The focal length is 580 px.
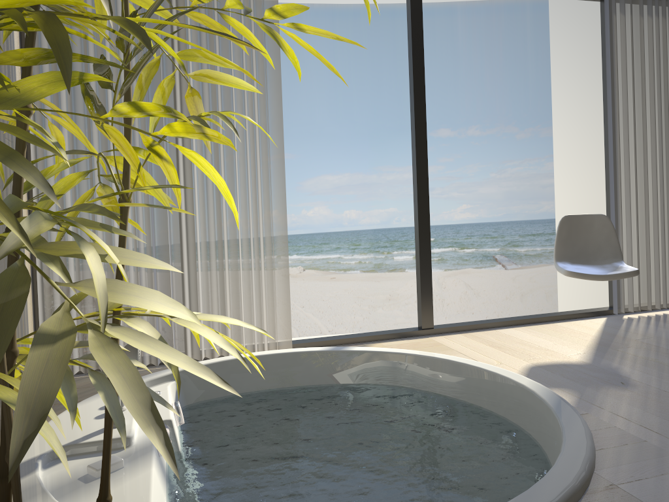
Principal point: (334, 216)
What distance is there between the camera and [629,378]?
96.8 inches

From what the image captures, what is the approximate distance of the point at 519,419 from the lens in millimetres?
1946

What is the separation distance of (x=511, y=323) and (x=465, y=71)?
11.4 meters

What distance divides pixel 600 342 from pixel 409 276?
1096cm

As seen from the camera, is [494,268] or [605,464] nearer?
[605,464]

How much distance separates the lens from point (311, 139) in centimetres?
1367

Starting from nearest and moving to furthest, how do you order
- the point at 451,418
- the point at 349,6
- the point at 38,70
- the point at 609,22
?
the point at 451,418 < the point at 38,70 < the point at 609,22 < the point at 349,6

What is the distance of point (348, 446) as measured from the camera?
183 centimetres

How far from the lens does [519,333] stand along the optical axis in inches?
132

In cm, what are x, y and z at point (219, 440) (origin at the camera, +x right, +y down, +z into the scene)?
(-38, 74, 191)

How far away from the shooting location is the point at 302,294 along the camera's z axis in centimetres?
1368

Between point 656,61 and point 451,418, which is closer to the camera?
point 451,418

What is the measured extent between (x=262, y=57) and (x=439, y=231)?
1145cm

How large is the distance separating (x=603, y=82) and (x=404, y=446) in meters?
2.96

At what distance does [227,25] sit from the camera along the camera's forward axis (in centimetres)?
291

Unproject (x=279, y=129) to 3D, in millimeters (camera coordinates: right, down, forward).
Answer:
(-283, -448, 2998)

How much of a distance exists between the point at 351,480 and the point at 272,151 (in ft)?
5.99

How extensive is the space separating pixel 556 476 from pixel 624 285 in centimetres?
274

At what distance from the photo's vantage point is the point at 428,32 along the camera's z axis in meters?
13.9

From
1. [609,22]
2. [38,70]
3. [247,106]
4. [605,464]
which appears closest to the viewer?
[605,464]

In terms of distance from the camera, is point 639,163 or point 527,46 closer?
point 639,163

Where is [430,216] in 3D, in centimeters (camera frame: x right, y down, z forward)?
(233, 1, 1397)

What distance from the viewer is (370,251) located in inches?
547
